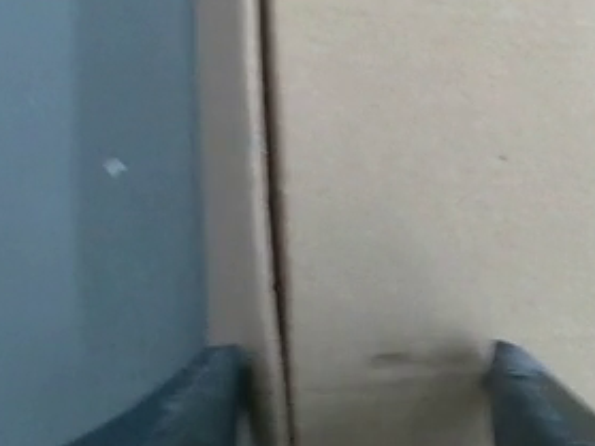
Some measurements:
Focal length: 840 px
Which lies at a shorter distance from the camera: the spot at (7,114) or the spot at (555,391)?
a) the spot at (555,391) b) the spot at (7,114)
a
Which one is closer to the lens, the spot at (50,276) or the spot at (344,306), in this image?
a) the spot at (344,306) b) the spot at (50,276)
a
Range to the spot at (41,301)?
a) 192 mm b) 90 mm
a
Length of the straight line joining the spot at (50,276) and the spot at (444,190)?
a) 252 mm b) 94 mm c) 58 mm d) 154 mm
b
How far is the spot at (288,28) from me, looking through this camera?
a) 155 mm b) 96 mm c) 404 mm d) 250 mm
a
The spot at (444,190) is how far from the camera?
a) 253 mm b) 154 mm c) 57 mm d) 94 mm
b
